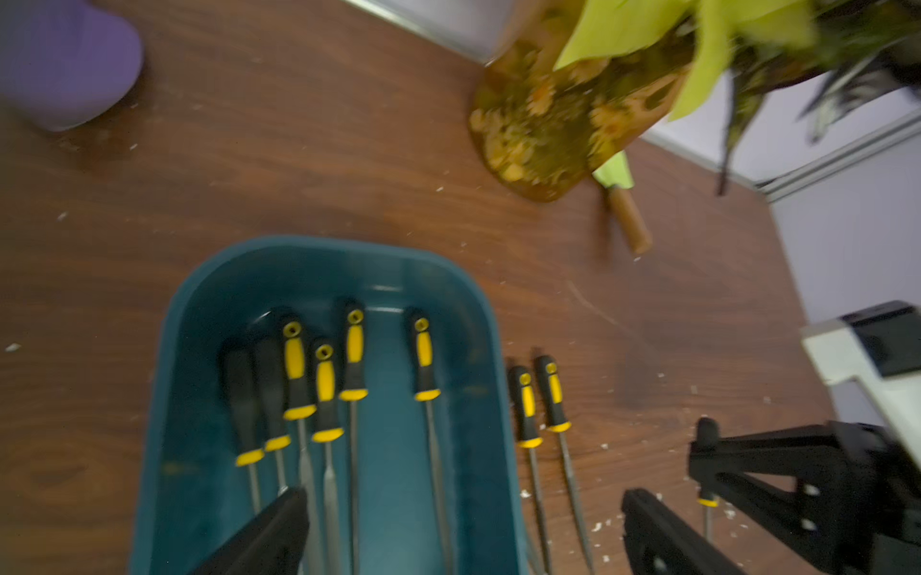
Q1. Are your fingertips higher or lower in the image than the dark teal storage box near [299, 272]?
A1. lower

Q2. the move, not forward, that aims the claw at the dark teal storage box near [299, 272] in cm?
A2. 9.4 cm left, 2.2 cm up

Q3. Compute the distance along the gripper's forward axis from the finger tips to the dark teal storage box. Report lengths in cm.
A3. ~11.6 cm

